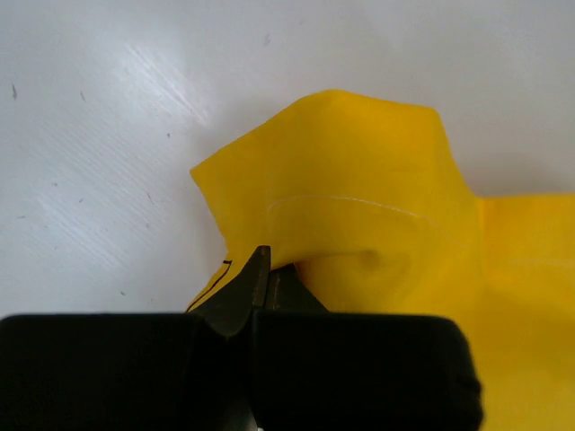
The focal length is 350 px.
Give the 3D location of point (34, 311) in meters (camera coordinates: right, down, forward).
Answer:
(-0.228, 0.083, 0.314)

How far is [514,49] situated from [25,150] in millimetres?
463

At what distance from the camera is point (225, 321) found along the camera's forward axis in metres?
0.074

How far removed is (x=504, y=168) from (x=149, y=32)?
0.371m

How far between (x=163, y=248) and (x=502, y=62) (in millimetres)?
380

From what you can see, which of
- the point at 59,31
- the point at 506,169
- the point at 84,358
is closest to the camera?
the point at 84,358

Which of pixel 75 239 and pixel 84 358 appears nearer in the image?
pixel 84 358

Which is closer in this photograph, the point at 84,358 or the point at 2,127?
the point at 84,358

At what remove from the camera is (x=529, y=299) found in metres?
0.322

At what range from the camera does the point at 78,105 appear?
0.289m

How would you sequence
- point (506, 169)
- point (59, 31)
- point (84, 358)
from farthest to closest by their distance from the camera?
1. point (506, 169)
2. point (59, 31)
3. point (84, 358)

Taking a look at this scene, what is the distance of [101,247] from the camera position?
314mm

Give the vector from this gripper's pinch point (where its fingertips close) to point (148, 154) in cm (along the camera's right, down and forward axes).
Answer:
(-11.5, -7.3, 15.8)

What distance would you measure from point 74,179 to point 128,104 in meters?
0.079

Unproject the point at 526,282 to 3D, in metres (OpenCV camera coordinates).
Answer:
(0.223, 0.059, 0.326)

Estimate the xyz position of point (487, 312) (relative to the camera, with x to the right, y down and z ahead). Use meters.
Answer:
(0.183, 0.085, 0.320)

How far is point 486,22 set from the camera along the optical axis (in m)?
0.340

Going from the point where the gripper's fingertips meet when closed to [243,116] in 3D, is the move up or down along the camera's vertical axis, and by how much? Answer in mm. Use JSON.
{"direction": "up", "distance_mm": 109}

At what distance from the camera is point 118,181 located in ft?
1.005

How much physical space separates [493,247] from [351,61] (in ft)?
0.719

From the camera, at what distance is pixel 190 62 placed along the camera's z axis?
299 millimetres

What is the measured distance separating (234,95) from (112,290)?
210mm

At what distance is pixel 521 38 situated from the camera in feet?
1.148

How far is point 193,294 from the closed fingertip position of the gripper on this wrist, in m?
0.217

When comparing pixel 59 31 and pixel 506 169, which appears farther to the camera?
pixel 506 169

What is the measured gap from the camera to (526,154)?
378mm

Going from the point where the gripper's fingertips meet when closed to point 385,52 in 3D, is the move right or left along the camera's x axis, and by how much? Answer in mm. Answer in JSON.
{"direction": "right", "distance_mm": 98}
